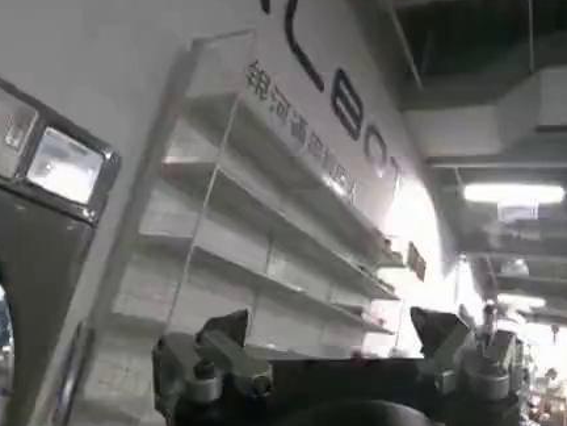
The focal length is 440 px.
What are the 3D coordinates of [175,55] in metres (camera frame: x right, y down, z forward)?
(-0.511, -0.744, 2.110)

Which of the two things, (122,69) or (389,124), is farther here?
(389,124)

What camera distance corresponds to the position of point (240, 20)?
8.254 feet

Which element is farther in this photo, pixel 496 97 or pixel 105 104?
pixel 496 97

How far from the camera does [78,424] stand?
1.62 metres

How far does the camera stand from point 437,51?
5.17 m

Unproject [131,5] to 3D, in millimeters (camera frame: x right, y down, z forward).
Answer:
(-643, -880, 1900)

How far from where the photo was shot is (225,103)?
1918 millimetres

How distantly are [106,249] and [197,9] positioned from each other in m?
1.27

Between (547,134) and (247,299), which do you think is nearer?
(247,299)

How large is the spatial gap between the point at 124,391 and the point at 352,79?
3.11 metres

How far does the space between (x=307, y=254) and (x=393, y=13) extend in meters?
2.64

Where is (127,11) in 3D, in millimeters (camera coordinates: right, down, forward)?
(-653, -849, 1882)

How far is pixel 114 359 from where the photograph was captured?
5.714ft

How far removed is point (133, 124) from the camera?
6.282 ft

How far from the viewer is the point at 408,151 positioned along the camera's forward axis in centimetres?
549.9

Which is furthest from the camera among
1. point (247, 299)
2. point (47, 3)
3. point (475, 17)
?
point (475, 17)

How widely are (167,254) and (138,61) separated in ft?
2.77

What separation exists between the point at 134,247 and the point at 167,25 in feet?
3.42

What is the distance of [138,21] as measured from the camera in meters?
1.93

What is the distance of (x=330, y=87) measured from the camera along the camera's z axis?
3494 millimetres

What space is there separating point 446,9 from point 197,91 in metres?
3.72

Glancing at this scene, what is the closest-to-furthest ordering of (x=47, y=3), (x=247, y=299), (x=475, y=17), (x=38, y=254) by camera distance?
(x=38, y=254) < (x=47, y=3) < (x=247, y=299) < (x=475, y=17)
